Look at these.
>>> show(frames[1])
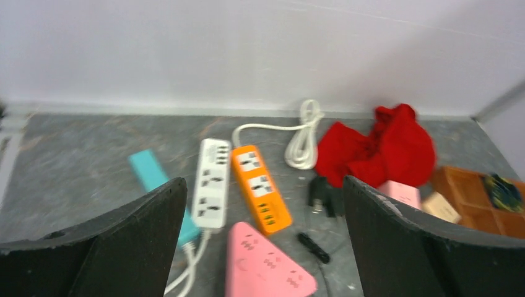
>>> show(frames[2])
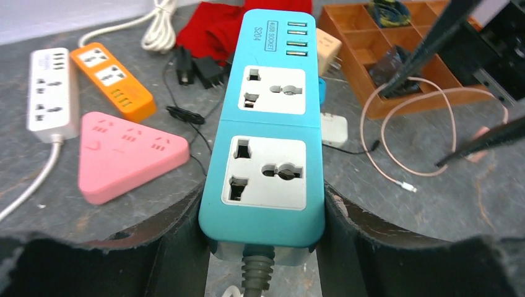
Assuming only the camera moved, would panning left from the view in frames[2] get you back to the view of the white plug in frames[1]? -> yes
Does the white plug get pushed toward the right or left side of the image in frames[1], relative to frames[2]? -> right
